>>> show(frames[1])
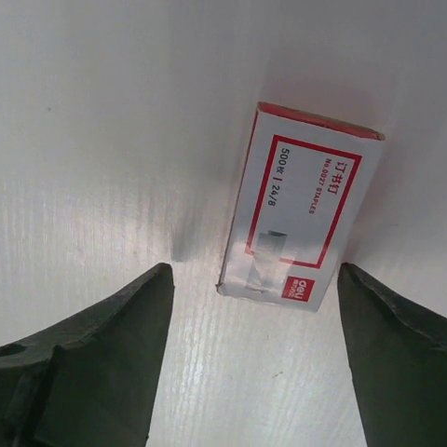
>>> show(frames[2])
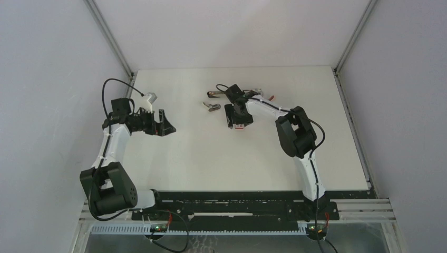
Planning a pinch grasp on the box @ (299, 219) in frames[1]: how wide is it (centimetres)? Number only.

4.0

